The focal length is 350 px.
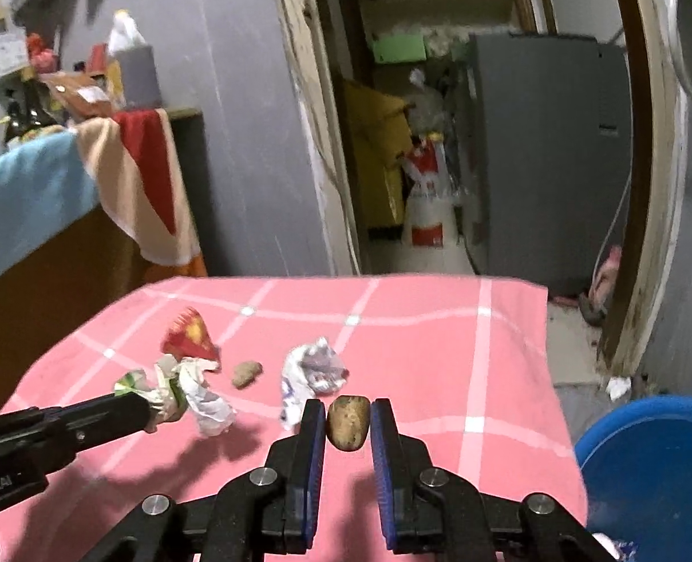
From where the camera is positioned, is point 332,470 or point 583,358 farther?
point 583,358

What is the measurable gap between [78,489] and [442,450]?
22.6cm

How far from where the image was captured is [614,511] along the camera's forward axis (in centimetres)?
26.7

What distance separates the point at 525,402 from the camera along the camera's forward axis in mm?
168

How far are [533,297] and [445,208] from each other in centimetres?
131.5

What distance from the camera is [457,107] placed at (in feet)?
3.787

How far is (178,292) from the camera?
0.366 meters

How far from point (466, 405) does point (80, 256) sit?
1.541ft

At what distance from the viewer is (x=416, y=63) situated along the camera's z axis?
1427 mm

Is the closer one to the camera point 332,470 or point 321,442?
point 321,442

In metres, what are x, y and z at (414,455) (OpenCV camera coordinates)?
(0.019, 0.048, 0.087)

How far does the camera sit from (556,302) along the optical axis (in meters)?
1.041

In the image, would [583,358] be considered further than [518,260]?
No

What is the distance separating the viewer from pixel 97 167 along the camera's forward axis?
37.7 centimetres

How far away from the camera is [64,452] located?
9.2 centimetres

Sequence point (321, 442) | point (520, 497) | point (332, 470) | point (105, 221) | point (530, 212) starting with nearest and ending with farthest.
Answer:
point (321, 442) < point (520, 497) < point (332, 470) < point (105, 221) < point (530, 212)

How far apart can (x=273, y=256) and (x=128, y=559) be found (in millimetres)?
722

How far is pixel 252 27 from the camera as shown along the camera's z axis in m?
0.517

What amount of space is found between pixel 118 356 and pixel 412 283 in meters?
0.284

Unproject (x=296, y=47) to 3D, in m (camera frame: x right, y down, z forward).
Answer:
(-0.088, -0.432, 0.539)

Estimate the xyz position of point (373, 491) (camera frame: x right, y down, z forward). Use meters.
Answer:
(0.013, 0.098, 0.142)

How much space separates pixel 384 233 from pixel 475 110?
0.858m

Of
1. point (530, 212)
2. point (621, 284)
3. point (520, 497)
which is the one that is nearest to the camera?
point (520, 497)
